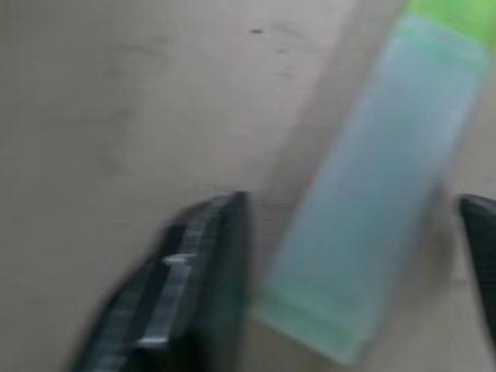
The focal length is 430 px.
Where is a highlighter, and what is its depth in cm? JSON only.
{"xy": [395, 154], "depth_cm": 9.8}
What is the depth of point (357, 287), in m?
0.088
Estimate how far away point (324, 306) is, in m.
0.086
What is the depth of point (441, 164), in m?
0.099
